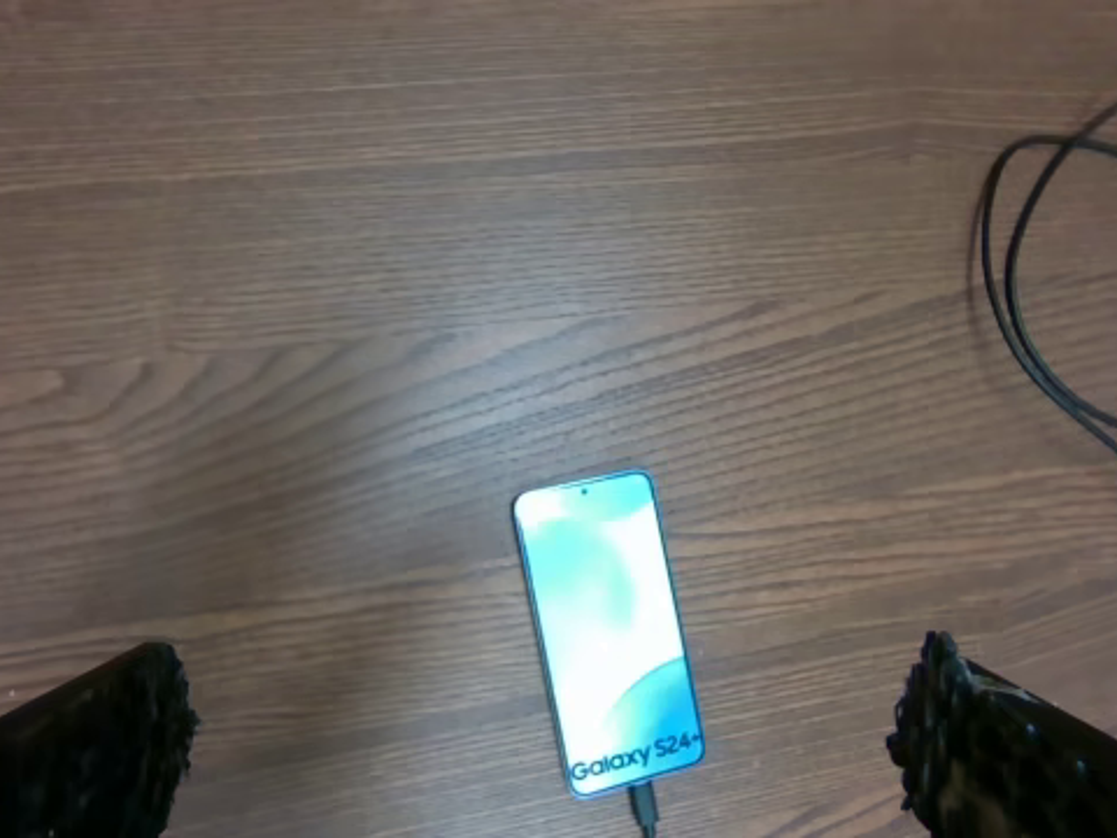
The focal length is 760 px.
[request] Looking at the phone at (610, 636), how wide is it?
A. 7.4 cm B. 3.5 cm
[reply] A. 7.4 cm
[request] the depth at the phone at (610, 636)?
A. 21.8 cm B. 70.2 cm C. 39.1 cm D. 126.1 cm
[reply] C. 39.1 cm
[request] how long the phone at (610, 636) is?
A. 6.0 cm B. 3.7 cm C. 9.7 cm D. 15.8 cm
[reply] D. 15.8 cm
